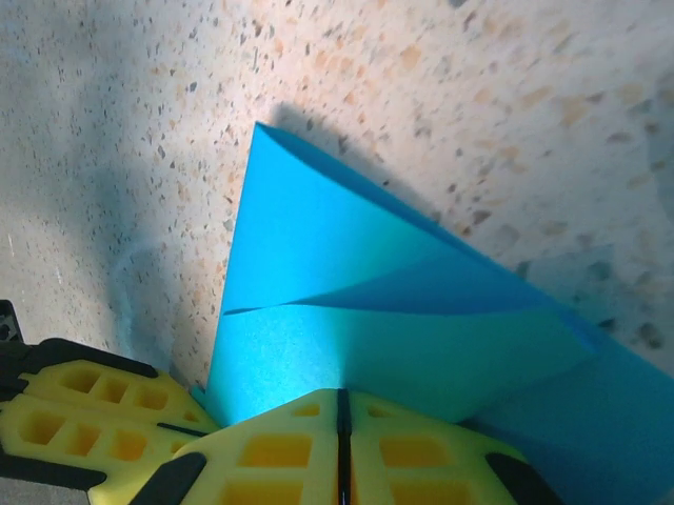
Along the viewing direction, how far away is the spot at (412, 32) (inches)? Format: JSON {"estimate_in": 2.7}
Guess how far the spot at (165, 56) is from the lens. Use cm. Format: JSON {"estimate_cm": 11.9}
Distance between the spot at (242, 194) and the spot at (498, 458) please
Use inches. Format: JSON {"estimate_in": 3.0}
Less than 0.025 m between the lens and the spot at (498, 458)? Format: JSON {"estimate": false}
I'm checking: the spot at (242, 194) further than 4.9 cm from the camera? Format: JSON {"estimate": true}
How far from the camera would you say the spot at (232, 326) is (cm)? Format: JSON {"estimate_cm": 11.7}
